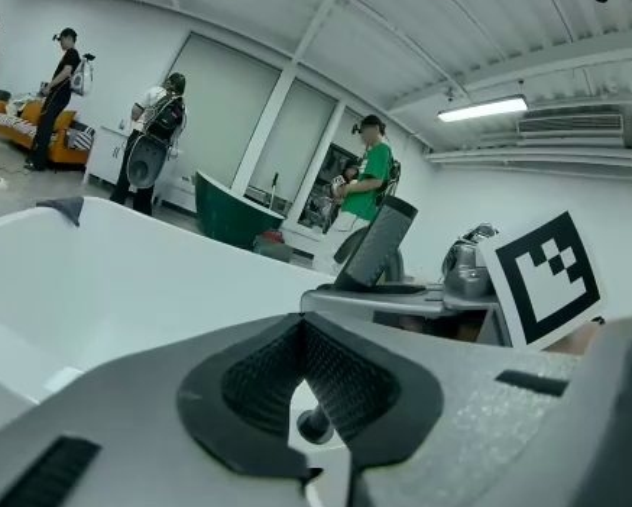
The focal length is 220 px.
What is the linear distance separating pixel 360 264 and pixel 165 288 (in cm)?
83.6

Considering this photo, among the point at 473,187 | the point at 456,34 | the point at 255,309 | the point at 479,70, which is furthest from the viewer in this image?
the point at 473,187

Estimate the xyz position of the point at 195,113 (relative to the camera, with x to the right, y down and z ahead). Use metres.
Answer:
(-1.758, -1.982, 2.477)

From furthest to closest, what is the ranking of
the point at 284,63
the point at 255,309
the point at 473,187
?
the point at 473,187 > the point at 284,63 > the point at 255,309

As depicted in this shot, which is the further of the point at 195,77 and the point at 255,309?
the point at 195,77

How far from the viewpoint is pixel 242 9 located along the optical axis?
1.702m

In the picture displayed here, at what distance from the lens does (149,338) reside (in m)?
0.716

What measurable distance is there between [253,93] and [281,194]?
1673mm

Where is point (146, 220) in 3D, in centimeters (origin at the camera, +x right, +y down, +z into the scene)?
(-63.8, -9.8, 68.7)

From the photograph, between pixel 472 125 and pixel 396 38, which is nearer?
pixel 396 38

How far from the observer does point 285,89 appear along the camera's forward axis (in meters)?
2.696

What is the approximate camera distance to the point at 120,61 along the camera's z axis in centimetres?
167.3

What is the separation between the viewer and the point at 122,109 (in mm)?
1995

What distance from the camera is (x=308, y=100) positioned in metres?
2.966

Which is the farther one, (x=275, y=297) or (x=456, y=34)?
(x=456, y=34)

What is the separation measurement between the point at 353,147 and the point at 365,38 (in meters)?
1.830

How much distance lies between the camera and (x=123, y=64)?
1713 mm

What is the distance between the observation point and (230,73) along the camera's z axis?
2.398 m

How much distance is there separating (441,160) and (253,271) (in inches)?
167.10

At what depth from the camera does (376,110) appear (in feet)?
10.821

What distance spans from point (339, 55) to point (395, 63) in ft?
2.745

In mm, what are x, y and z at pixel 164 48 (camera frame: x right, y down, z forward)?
(-2218, -2880, 1852)

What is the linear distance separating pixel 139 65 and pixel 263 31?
6.394 feet
